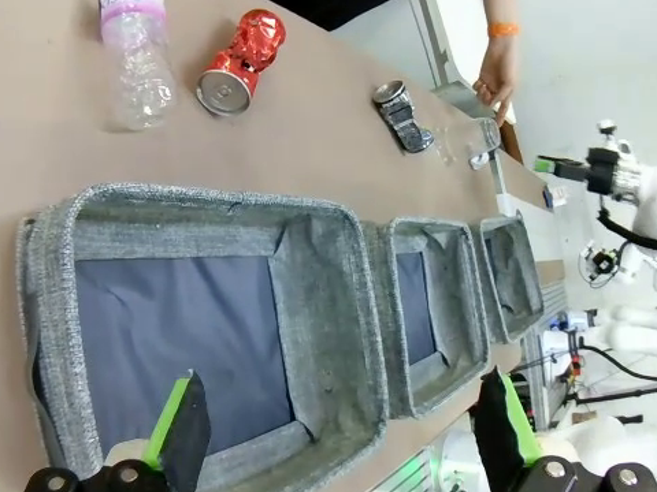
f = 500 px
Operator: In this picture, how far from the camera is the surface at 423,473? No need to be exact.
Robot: I'd say 94cm.
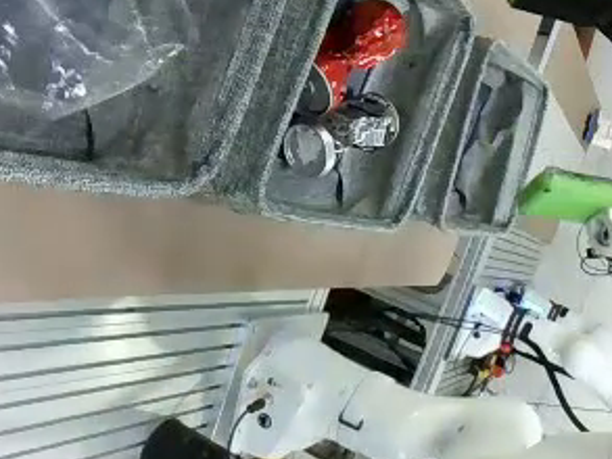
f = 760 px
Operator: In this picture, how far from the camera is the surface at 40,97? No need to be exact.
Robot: I'd say 37cm.
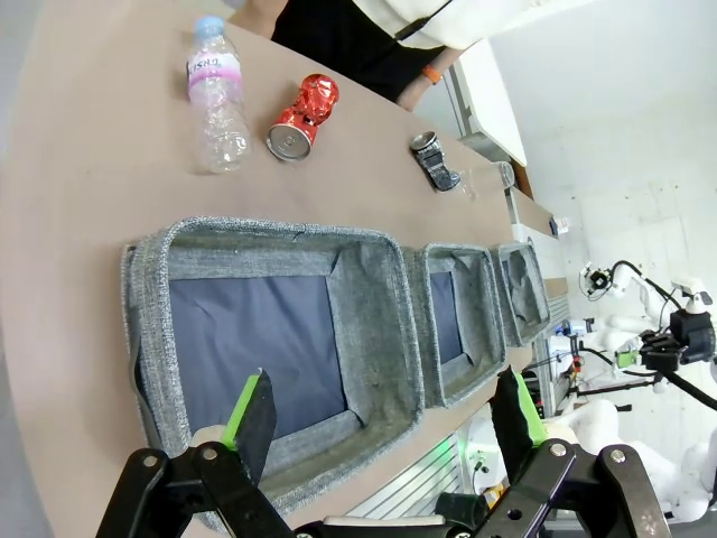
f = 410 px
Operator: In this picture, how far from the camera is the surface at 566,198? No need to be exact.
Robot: I'd say 332cm.
